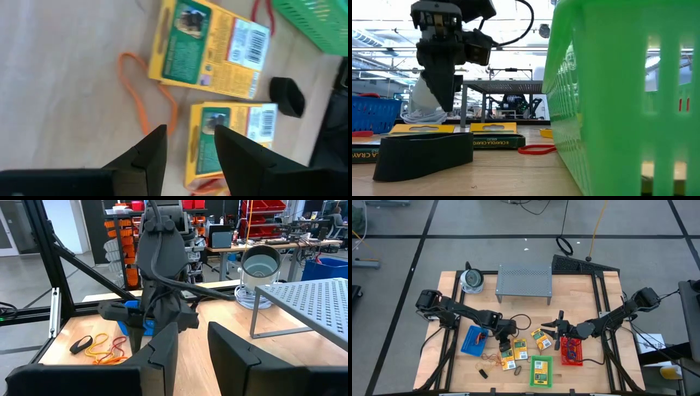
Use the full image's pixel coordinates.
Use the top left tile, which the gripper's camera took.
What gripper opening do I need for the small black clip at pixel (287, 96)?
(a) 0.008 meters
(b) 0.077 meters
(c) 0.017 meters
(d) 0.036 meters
d
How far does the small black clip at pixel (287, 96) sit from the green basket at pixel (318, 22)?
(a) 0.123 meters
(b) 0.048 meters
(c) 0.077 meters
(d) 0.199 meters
c
